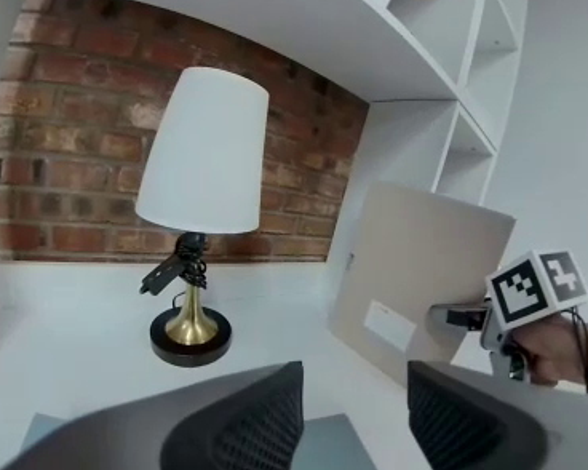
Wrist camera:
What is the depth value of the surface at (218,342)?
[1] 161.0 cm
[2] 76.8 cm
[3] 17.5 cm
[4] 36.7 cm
4
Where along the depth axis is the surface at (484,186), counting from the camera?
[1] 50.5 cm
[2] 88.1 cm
1
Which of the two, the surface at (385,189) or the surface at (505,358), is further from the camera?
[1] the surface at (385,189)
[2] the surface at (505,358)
1
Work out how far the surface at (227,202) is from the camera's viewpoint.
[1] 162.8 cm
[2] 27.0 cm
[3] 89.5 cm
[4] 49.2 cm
2
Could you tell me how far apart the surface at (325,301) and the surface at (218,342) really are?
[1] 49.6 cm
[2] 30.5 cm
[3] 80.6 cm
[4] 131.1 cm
2
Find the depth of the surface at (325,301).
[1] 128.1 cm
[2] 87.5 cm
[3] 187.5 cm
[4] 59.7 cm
4
